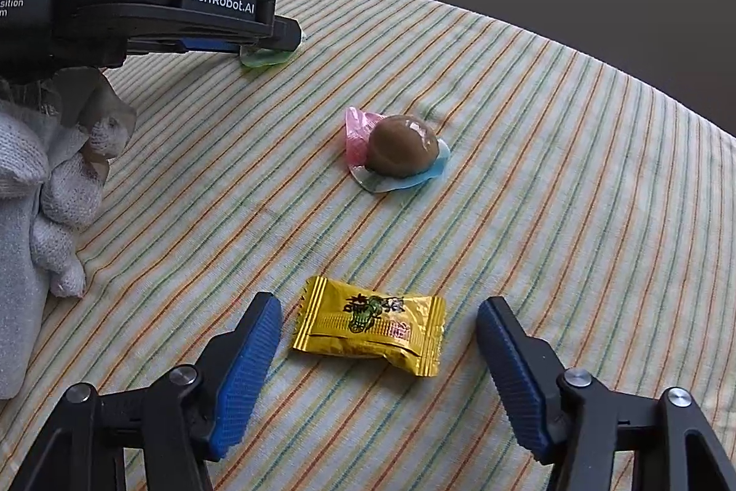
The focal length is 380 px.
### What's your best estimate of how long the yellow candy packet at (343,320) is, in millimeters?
47 millimeters.

